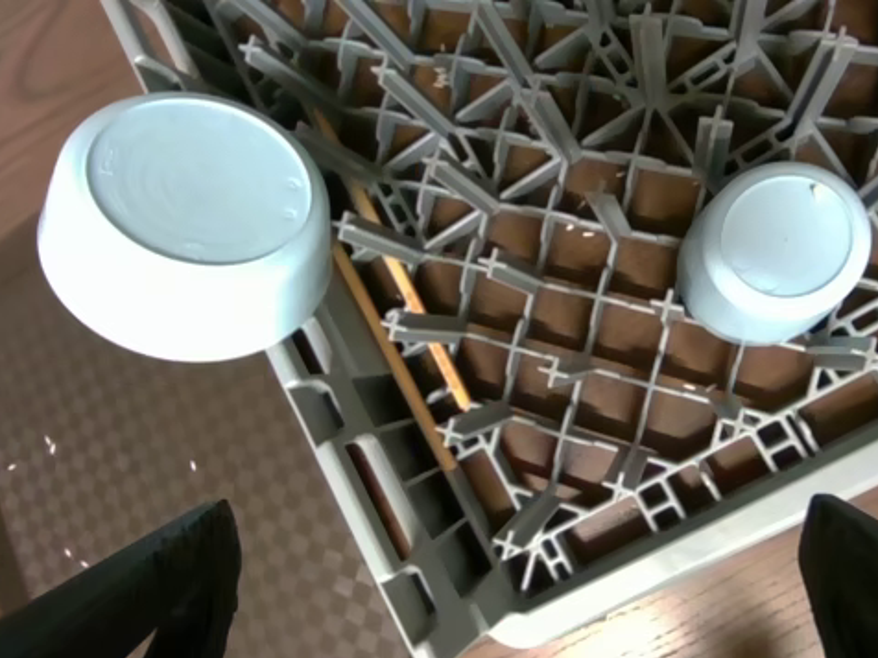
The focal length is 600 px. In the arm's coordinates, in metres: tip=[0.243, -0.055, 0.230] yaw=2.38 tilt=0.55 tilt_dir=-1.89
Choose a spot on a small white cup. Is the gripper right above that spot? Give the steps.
Small white cup: pixel (773, 258)
Going straight down, the gripper lands at: (635, 421)
Error right in the picture ~ 0.057 m
Error up in the picture ~ 0.067 m
Picture right, in the arm's axes = (cos(yaw), sin(yaw)) = (cos(2.38), sin(2.38)) = (-0.724, 0.690)
Picture up, in the arm's axes = (-sin(yaw), cos(yaw)) = (-0.690, -0.724)
Move = error right * picture right + error up * picture up = 0.057 * (-0.724, 0.690) + 0.067 * (-0.690, -0.724) = (-0.087, -0.009) m
Target = tip + move = (0.243, -0.055) + (-0.087, -0.009) = (0.156, -0.064) m
Length of the move = sqrt((-0.087)**2 + (-0.009)**2) = 0.087 m
Lined up (within 0.02 m)? 0.087 >= 0.02, so no
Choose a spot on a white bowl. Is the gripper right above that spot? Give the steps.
White bowl: pixel (183, 229)
Going straight down, the gripper lands at: (635, 421)
Error right in the picture ~ -0.158 m
Error up in the picture ~ 0.080 m
Picture right, in the arm's axes = (cos(yaw), sin(yaw)) = (cos(2.38), sin(2.38)) = (-0.724, 0.690)
Picture up, in the arm's axes = (-sin(yaw), cos(yaw)) = (-0.690, -0.724)
Move = error right * picture right + error up * picture up = -0.158 * (-0.724, 0.690) + 0.080 * (-0.690, -0.724) = (0.059, -0.167) m
Target = tip + move = (0.243, -0.055) + (0.059, -0.167) = (0.302, -0.222) m
Length of the move = sqrt(0.059**2 + (-0.167)**2) = 0.177 m
Lined up (within 0.02 m)? 0.177 >= 0.02, so no
